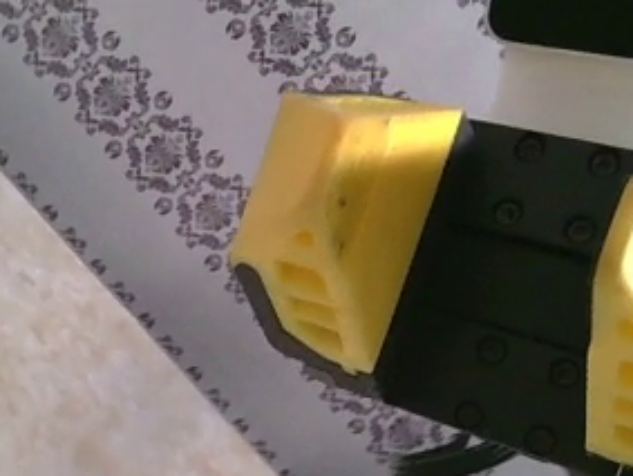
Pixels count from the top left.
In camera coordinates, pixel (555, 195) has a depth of 20cm.
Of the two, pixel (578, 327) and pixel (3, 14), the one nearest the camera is pixel (578, 327).
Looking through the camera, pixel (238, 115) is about 68cm away.
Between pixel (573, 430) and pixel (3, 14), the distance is 62cm.
